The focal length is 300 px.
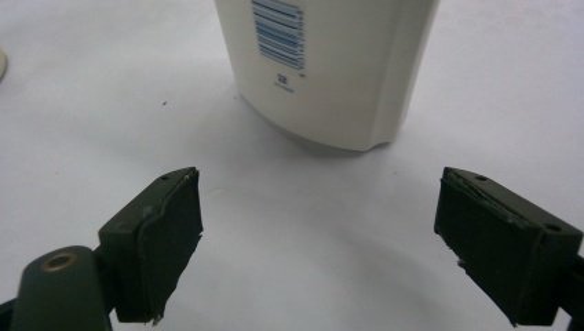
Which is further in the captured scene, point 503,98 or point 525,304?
point 503,98

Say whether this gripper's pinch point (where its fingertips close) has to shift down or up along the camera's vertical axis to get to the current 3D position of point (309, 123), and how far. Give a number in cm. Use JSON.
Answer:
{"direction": "up", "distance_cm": 2.7}

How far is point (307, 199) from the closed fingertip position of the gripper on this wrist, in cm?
3.8

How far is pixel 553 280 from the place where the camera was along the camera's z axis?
0.062m

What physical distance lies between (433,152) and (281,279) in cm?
10.0

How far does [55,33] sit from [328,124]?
23.0cm

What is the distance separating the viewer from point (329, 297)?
0.414 ft

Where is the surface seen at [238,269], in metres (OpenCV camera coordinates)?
(-0.024, 0.047, 0.134)

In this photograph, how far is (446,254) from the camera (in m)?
0.131

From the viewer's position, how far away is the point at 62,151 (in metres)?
0.173

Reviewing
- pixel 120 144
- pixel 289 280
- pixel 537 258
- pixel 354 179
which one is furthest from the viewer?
pixel 120 144

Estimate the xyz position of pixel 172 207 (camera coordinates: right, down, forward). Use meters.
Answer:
(-0.030, 0.011, 0.076)

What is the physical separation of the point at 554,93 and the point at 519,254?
158 mm

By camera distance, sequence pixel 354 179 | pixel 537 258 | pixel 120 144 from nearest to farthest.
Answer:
pixel 537 258 < pixel 354 179 < pixel 120 144

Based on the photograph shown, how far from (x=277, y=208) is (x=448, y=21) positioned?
177mm

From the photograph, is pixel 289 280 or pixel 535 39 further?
pixel 535 39

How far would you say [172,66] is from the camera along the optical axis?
0.201 metres

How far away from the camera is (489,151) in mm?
155

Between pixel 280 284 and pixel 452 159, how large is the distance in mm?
106

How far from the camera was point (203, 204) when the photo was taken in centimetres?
15.1

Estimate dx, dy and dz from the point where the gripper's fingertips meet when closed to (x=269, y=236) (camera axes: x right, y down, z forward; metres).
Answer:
(-0.019, 0.027, 0.028)

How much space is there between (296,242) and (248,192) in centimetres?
3.5

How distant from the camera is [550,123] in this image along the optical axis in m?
0.161

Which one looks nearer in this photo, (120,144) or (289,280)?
(289,280)

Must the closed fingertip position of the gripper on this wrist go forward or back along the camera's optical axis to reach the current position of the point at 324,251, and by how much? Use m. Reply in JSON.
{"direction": "forward", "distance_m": 0.023}

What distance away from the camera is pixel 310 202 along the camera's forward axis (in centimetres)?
14.8

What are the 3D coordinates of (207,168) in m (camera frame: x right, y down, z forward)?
(-0.045, 0.002, 0.161)
